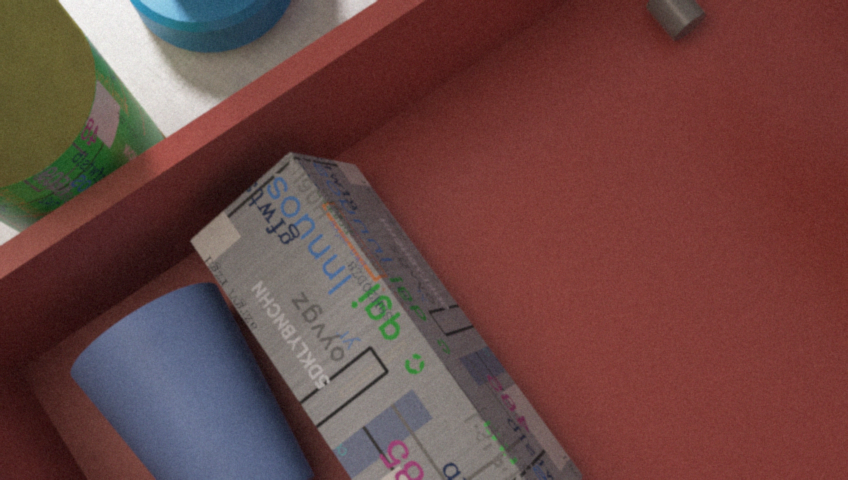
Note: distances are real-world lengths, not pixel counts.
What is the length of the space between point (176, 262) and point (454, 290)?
153mm

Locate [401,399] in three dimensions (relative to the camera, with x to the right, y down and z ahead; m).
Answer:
(-0.010, 0.070, 0.428)

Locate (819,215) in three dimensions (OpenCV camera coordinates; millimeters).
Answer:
(219, -14, 537)

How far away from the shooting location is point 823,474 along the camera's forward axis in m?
0.51

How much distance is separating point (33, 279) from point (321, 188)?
13.4cm

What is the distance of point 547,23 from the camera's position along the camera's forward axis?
1.852 ft

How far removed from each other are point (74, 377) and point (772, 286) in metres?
0.36

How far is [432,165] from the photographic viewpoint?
0.55m

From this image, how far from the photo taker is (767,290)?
527 millimetres

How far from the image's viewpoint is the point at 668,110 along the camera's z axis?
1.810ft

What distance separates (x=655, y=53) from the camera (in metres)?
0.56

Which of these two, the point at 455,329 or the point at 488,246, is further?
the point at 488,246

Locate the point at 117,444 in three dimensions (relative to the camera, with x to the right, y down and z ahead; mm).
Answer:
(-161, 108, 510)

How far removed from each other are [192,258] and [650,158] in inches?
10.27

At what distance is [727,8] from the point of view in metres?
0.57

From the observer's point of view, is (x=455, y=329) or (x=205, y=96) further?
(x=205, y=96)

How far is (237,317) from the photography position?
0.53 meters

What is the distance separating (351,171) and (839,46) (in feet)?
0.96

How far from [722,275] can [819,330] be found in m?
0.06

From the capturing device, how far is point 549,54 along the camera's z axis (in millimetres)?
560

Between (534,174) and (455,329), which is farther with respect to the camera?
(534,174)
